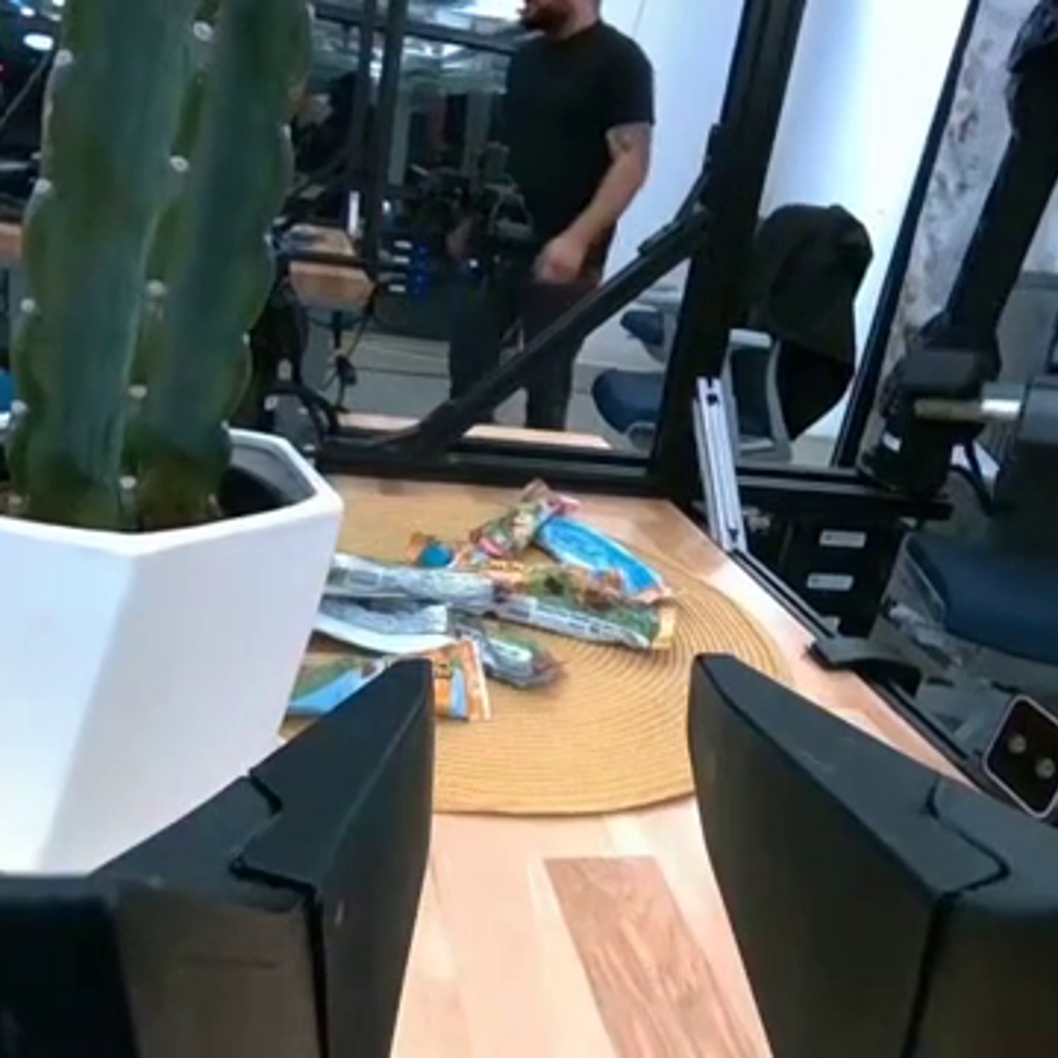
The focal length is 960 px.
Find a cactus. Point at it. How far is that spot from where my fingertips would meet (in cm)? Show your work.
Where the fingertips would meet: pixel (570, 703), depth ≈ 11.0 cm
Cactus: pixel (177, 72), depth ≈ 24.0 cm
Forward = object depth - fingertip depth = 24.0 - 11.0 = 13.0 cm
Right of the fingertips ≈ -8.8 cm
Down from the fingertips ≈ -13.7 cm
Total distance = sqrt(forward^2 + right^2 + down^2) = sqrt(13.0^2 + (-8.8)^2 + (-13.7)^2) = 20.8 cm
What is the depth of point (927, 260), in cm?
299.3
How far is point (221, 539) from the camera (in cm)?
27.0
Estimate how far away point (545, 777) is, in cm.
42.6
